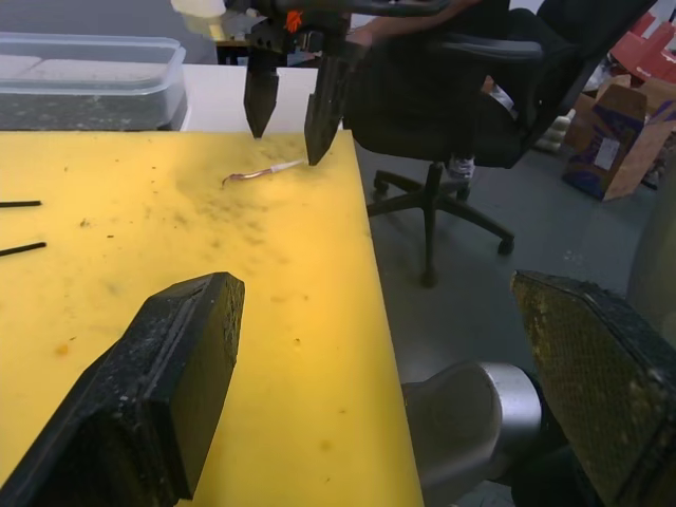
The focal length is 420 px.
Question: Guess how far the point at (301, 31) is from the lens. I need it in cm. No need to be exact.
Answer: Roughly 26 cm.

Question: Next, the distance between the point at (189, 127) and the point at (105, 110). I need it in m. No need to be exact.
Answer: Around 0.07 m.

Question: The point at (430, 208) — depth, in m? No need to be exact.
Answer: Roughly 1.34 m from the viewpoint.

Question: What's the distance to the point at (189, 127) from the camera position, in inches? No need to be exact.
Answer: About 15 in from the camera.

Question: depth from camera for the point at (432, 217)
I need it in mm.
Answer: The point at (432, 217) sits about 1350 mm away.

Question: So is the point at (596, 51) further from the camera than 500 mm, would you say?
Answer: yes

